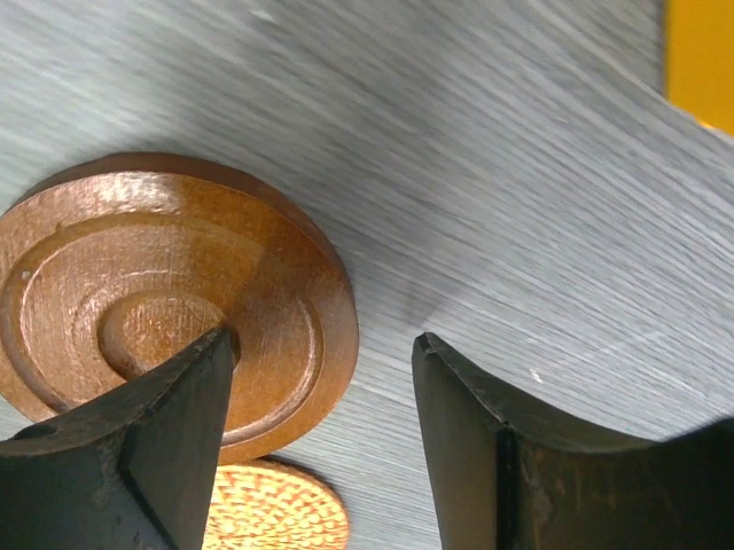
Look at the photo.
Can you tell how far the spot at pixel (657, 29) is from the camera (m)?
The spot at pixel (657, 29) sits about 0.118 m away.

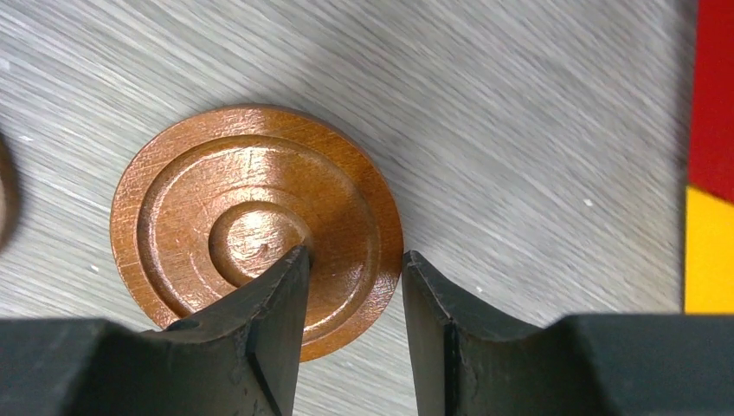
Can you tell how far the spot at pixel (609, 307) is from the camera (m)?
The spot at pixel (609, 307) sits about 0.175 m away.

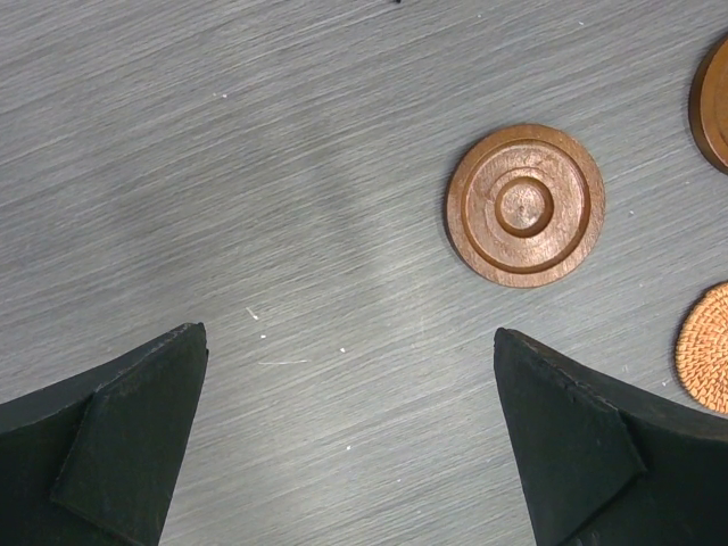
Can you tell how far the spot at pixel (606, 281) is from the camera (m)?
The spot at pixel (606, 281) sits about 0.352 m away.

